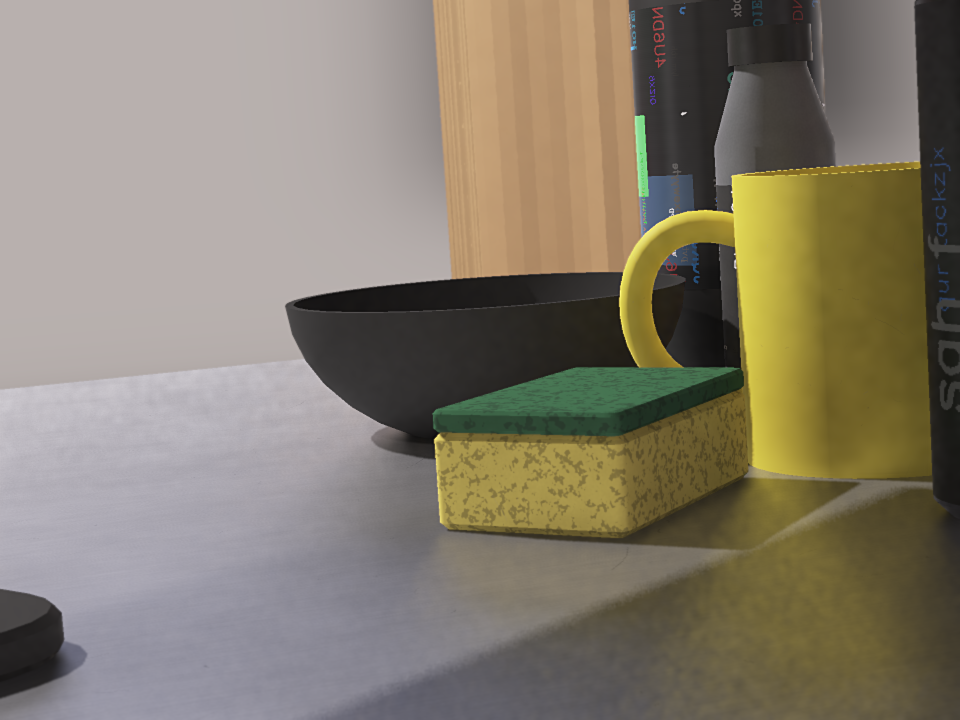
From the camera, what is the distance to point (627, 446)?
0.477m

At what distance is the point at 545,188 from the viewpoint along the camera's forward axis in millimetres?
3023

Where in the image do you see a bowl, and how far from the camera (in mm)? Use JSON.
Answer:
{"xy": [465, 343], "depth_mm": 612}

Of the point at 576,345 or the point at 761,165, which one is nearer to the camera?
the point at 576,345

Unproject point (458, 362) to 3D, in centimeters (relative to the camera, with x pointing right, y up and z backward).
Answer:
(-0.7, -0.1, -61.5)

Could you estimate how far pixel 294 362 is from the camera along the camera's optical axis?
0.936 metres

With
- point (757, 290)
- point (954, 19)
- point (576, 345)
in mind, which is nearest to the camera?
point (954, 19)

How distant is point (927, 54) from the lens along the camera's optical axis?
0.461 metres

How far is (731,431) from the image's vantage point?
53.7 cm

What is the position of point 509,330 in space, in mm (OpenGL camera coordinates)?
(10, 10, -610)

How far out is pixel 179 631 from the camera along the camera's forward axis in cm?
41.4

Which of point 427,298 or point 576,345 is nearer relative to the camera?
point 576,345

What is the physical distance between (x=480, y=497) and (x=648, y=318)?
113 mm

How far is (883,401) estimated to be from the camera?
53.3cm

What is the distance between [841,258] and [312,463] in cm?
19.5

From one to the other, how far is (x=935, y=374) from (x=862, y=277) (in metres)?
0.064

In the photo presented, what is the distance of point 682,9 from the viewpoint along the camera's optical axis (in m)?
0.722

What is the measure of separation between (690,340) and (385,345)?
6.48 inches
